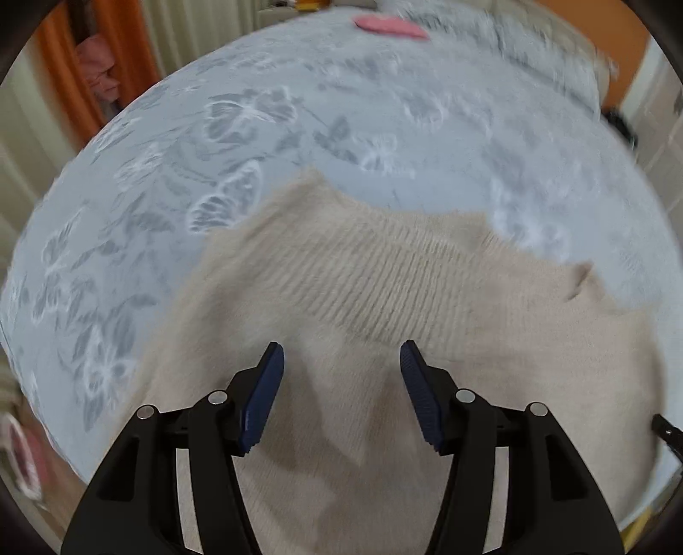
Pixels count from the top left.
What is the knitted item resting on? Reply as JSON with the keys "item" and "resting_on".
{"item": "beige knitted item", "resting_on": "bed with a pale blue patterned cover"}
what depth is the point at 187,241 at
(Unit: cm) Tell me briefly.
The depth of the point at 187,241 is 17.7 centimeters.
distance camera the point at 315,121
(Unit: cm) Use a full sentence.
The image puts the point at 315,121 at a depth of 25.3 centimeters.
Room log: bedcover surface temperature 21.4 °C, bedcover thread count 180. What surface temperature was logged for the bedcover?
21.4 °C
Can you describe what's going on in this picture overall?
Two black gripper fingers with dark blue inner pads reach over a beige knitted garment spread on a bed. The bed has a pale blue-grey cover patterned with butterflies and leaves, and a flat pink object lies further back on it. Orange and pale curtains hang on the left.
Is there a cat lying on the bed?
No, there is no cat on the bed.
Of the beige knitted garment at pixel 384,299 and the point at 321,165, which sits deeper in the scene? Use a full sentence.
Out of the beige knitted garment at pixel 384,299 and the point at 321,165, the one further from the camera is the point at 321,165.
